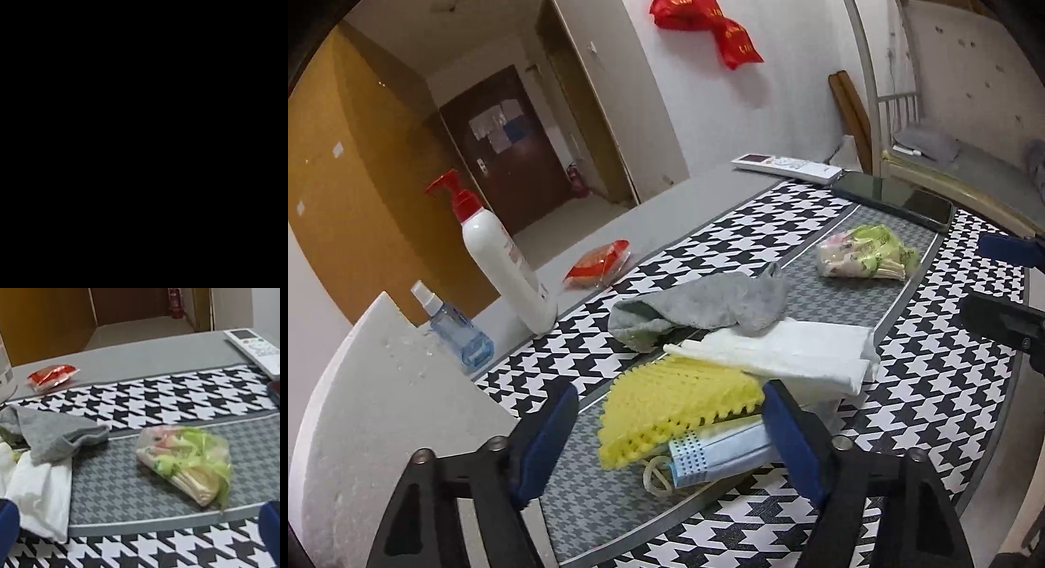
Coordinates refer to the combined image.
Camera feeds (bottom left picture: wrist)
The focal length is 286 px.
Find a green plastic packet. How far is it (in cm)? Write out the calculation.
Pixel: (184, 456)
Opposite edges: (170, 483), (208, 432)
Size in pixels = √((208 - 170)² + (483 - 432)²) = 64 px
Physical size ≈ 4.6 cm
Depth = focal length × physical size / size in pixels = 286 × 4.6 / 64 = 20.6 cm
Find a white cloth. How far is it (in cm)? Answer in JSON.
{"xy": [16, 480], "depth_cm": 19.0}
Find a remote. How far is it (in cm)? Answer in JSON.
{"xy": [263, 356], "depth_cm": 34.8}
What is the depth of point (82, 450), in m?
0.273
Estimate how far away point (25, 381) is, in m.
0.464
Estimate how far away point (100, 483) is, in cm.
23.2
